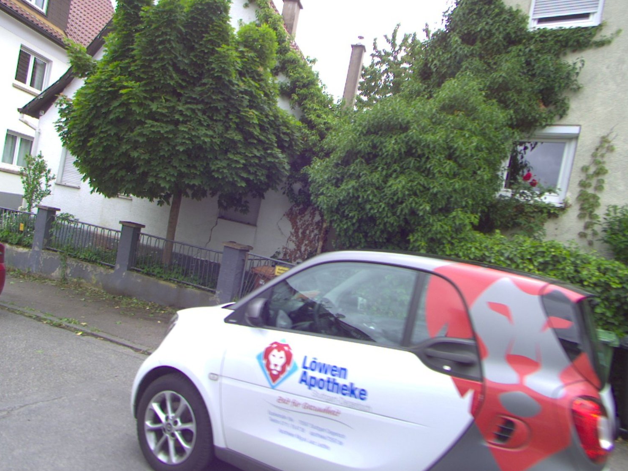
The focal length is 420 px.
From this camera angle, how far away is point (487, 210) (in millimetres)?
6317

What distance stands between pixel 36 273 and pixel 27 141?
932 centimetres

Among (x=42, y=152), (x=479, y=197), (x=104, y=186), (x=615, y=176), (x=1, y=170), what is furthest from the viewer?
(x=1, y=170)

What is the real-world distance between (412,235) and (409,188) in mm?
877

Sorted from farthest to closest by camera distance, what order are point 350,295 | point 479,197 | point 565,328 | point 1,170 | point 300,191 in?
point 1,170
point 300,191
point 479,197
point 350,295
point 565,328

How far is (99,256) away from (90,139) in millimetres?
2565

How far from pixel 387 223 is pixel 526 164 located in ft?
19.5

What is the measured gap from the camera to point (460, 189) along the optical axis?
488 cm

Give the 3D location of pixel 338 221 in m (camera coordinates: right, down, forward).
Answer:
(0.31, -0.18, 5.61)

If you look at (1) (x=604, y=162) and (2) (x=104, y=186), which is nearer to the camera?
(1) (x=604, y=162)

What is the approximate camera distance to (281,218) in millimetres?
8920

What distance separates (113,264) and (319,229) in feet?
14.2

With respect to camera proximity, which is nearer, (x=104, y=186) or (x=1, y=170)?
(x=104, y=186)

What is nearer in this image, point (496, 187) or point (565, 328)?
point (565, 328)

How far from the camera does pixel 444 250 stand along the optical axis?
5.10 metres

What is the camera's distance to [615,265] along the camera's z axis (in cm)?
528

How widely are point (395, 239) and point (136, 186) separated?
4.16 m

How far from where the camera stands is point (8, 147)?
1416cm

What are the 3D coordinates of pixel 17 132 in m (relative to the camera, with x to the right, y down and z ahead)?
(-10.45, -3.49, 14.00)

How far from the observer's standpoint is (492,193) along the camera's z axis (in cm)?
540

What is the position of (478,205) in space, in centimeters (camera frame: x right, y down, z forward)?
(213, -37, 562)

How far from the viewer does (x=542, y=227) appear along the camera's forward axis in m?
5.59

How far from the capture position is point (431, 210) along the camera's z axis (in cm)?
491
